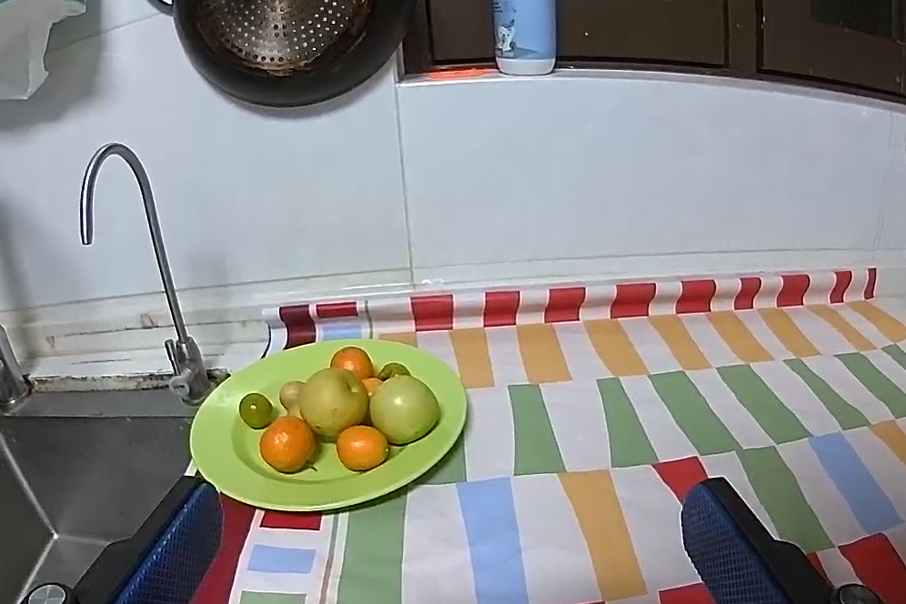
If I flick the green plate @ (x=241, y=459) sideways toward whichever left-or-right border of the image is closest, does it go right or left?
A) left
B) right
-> A
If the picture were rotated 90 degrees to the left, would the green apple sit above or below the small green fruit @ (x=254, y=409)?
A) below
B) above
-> B
